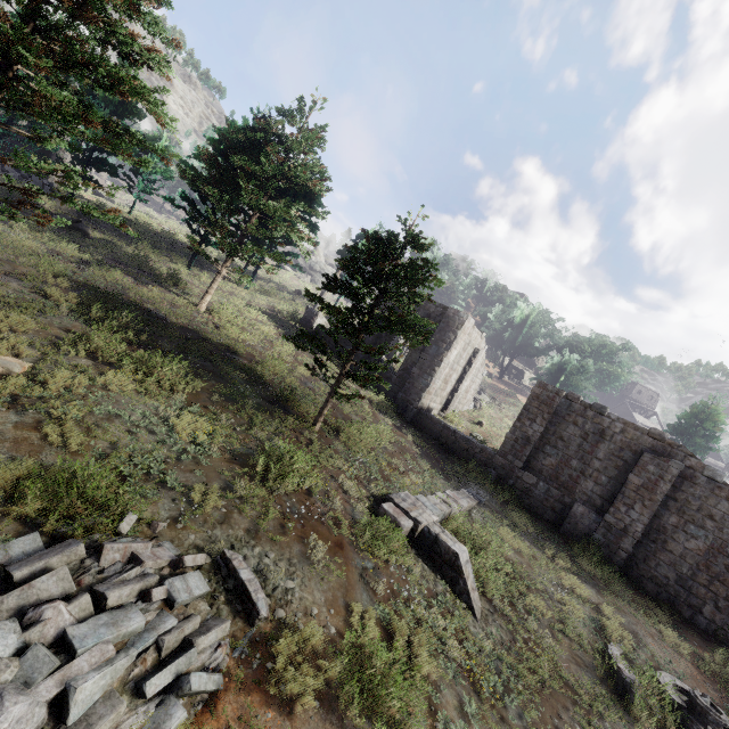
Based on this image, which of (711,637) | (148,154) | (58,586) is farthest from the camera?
(148,154)

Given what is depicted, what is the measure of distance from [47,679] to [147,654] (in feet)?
3.20

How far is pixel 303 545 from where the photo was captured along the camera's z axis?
746 centimetres

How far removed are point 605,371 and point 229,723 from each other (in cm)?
6077

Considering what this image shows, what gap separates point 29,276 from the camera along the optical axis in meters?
11.6

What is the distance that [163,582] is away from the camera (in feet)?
17.3

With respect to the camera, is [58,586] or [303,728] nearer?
[58,586]

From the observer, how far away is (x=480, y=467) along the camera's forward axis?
18469 millimetres

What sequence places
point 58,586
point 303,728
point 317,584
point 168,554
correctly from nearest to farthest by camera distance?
1. point 58,586
2. point 303,728
3. point 168,554
4. point 317,584

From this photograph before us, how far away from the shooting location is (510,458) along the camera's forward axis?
59.6 feet

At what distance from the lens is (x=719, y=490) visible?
14.2 m

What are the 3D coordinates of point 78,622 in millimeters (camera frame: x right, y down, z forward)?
(-3303, 2975, 4203)

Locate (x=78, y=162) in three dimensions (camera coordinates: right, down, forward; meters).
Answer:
(-20.12, -14.20, 25.59)

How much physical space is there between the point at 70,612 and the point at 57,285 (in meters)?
12.2

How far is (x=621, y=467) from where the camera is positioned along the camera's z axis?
16.0 meters

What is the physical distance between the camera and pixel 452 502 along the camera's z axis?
41.7 ft

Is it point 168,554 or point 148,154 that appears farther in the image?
point 148,154

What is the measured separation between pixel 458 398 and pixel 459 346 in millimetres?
5639

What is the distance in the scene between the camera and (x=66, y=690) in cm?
366

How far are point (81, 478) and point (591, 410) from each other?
61.6 ft

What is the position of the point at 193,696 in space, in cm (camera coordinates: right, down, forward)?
(-208, 404, 443)

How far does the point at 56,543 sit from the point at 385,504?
23.4 feet
